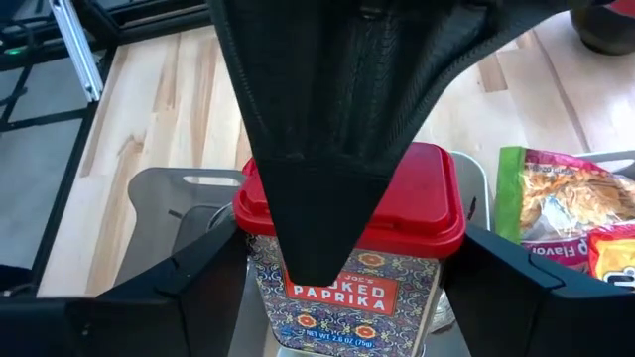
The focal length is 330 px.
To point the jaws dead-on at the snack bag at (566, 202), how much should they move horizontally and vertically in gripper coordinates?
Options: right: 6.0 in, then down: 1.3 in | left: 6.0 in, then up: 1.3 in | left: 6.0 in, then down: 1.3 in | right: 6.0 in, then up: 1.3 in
right: 6.0 in, then down: 1.3 in
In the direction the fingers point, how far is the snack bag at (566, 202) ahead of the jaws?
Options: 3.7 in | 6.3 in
3.7 in
